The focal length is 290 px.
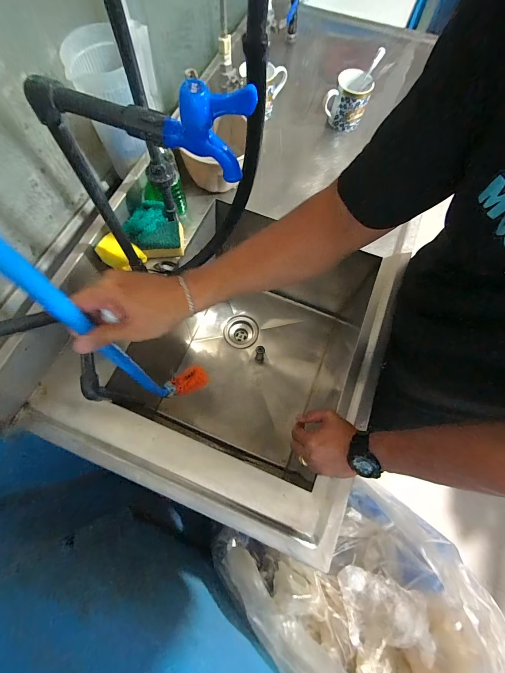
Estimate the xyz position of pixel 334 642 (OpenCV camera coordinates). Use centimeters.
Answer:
(14.5, 54.4, 51.5)

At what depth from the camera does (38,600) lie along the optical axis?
1.341 ft

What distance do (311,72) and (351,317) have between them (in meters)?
1.02

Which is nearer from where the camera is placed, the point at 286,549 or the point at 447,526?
the point at 286,549

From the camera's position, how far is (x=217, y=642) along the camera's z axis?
48.9 cm

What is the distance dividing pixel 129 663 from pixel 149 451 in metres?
0.47

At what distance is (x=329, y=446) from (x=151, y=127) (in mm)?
494

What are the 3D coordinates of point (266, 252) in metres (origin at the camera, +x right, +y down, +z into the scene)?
(0.018, -0.108, 0.370)

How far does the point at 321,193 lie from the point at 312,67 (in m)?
1.16

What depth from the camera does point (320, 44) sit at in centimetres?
105.3

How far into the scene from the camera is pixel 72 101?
0.29 m

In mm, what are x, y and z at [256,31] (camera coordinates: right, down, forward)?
(4, -298, 284)

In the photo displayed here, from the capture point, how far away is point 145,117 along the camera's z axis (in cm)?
27.8

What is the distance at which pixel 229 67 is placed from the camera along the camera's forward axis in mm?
617

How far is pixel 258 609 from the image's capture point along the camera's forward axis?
0.53 m

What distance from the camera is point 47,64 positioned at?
1.606ft

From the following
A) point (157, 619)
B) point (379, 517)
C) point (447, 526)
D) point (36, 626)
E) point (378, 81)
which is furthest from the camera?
point (447, 526)

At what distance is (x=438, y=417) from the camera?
515 millimetres

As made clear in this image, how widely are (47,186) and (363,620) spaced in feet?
3.31

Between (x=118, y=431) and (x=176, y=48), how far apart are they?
972mm

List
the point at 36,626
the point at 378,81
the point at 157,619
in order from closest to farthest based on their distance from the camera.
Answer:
the point at 36,626 → the point at 157,619 → the point at 378,81

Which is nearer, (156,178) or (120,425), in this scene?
(156,178)

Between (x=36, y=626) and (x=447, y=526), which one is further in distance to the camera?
(x=447, y=526)
